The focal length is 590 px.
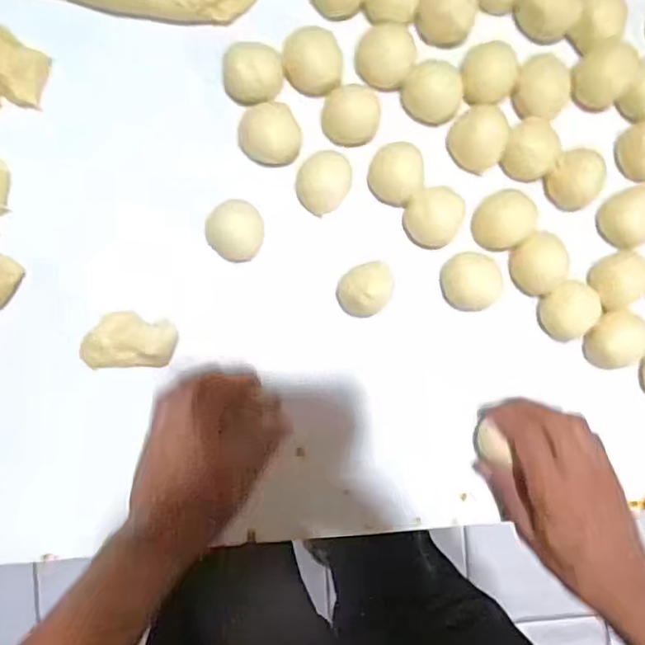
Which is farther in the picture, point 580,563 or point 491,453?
point 491,453

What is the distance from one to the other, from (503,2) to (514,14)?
1.3cm

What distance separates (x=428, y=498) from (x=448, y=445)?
0.054m

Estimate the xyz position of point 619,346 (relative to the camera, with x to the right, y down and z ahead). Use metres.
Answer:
(0.233, 0.019, 0.461)

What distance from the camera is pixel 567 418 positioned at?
43.8 centimetres

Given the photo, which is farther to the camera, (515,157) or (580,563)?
(515,157)

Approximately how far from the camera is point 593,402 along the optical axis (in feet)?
1.646

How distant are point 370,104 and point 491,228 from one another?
0.135 meters

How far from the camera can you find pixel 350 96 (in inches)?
17.41

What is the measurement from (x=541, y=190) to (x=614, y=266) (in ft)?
0.276

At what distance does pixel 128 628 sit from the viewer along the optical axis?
37.2 cm

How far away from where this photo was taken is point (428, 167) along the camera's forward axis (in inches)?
18.91

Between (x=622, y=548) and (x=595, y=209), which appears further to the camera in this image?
(x=595, y=209)

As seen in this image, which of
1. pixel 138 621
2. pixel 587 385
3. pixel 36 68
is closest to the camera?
pixel 138 621

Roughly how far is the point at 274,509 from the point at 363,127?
0.310 m

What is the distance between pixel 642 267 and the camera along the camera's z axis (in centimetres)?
47.1

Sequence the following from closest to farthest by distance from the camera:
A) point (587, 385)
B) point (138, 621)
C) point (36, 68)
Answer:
point (138, 621) < point (36, 68) < point (587, 385)

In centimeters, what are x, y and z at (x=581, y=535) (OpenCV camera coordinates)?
(18.2, 14.9, 41.0)

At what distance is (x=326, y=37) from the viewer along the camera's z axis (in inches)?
17.07

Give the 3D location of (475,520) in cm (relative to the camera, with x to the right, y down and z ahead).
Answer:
(12.7, 16.5, 48.7)

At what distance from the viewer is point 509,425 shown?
444mm

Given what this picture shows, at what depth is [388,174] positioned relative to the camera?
1.493 feet

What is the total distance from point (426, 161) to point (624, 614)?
358 mm
